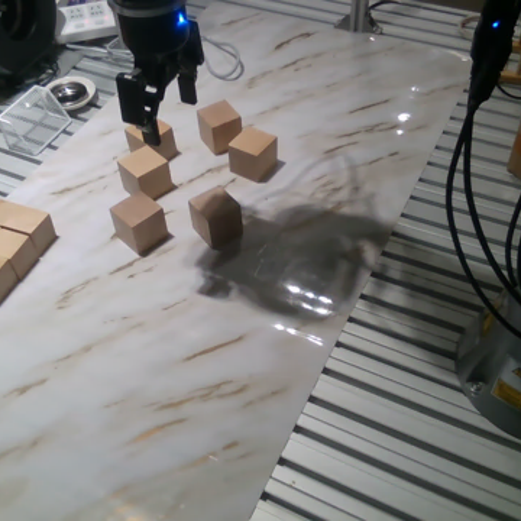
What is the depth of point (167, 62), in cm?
76.2
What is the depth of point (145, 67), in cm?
74.3
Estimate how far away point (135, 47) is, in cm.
73.1
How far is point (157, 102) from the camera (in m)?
0.773
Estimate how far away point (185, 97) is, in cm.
86.3
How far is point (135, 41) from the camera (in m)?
0.725
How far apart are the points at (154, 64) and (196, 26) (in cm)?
9.1
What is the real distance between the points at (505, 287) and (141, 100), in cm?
45.0
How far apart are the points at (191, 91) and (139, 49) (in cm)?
13.0
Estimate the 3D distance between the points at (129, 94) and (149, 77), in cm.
3.1
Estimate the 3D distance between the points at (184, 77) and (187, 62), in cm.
4.1
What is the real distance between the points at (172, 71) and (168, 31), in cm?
7.6
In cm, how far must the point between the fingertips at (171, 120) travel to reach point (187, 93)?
4.5
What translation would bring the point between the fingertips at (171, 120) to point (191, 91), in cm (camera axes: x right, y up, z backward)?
2.5, 3.9, -0.9
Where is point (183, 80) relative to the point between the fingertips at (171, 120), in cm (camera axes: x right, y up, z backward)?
1.4, 5.2, -0.2
